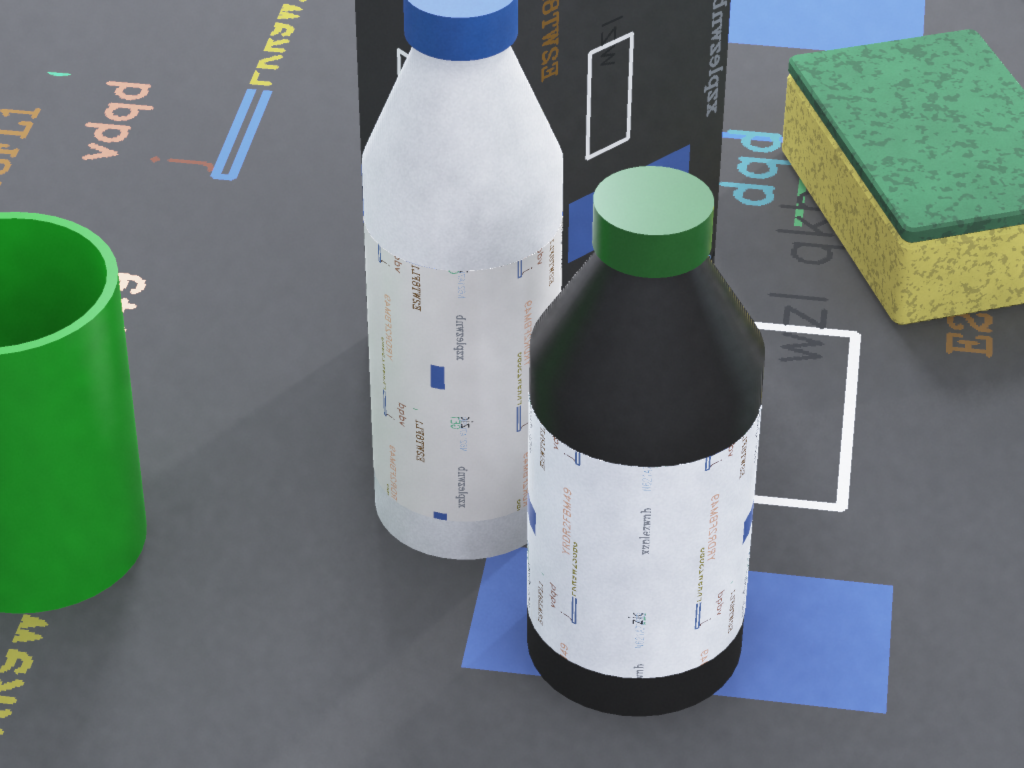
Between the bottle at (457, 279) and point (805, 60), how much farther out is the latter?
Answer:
20.5 cm
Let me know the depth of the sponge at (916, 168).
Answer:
86.2 cm
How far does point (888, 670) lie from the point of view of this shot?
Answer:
73.7 cm
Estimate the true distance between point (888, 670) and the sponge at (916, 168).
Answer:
19.8 cm
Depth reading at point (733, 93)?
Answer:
97.1 cm
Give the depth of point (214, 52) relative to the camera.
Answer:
99.2 cm
